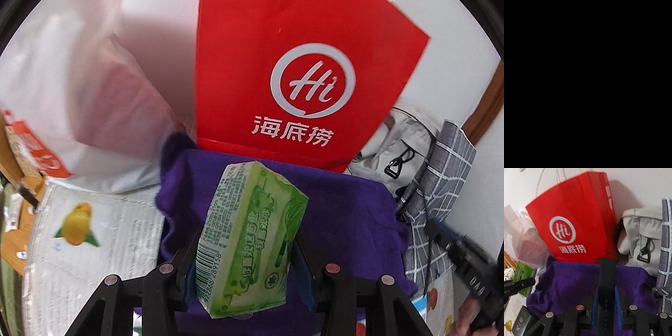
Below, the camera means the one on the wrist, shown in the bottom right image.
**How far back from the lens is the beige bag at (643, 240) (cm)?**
roughly 20.1 cm

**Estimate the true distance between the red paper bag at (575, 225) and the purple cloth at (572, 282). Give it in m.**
roughly 0.179 m

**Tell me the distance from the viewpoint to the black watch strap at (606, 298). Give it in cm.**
roughly 10.6 cm

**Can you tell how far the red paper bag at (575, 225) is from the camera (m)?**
roughly 0.232 m

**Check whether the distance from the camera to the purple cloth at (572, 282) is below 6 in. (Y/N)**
N

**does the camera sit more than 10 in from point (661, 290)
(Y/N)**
N

